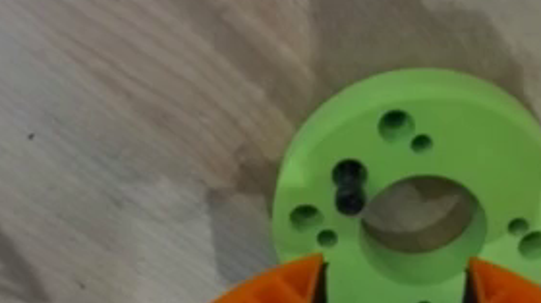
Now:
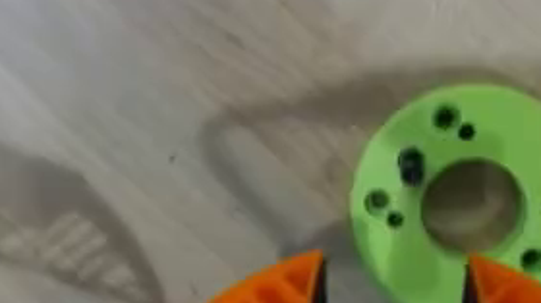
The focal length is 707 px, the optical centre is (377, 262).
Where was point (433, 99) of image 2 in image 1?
[382, 102]
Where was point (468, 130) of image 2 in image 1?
[423, 140]
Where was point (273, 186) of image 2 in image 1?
[170, 173]
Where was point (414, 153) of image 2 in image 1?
[354, 164]
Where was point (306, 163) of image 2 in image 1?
[212, 147]
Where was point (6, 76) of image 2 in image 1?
out of view
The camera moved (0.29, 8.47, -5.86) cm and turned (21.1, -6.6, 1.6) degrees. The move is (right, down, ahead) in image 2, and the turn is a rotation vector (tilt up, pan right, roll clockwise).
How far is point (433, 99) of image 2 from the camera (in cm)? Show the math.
Same point in image 1: (382, 102)
Lens distortion: small
Without the rotation = (382, 102) rotated by (-21.1, 6.6, -1.6) degrees = (463, 365)
Disparity in y = 365 - 99 = 266 px
Pixels from centre = 365 - 262 = 103 px
Depth = (focal length · move down - pixels from centre · move ahead) / disparity = (707 · 8.47 - 103 · (-5.86)) / 266 = (5988.29 - (-603.58)) / 266 = 6591.87 / 266 = 24.8 cm
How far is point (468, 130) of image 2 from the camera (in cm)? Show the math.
Same point in image 1: (423, 140)
Lens distortion: small
Without the rotation = (423, 140) rotated by (-21.1, 6.6, -1.6) degrees = (507, 401)
Disparity in y = 401 - 130 = 271 px
Pixels from centre = 401 - 262 = 139 px
Depth = (focal length · move down - pixels from centre · move ahead) / disparity = (707 · 8.47 - 139 · (-5.86)) / 271 = (5988.29 - (-814.54)) / 271 = 6802.83 / 271 = 25.1 cm
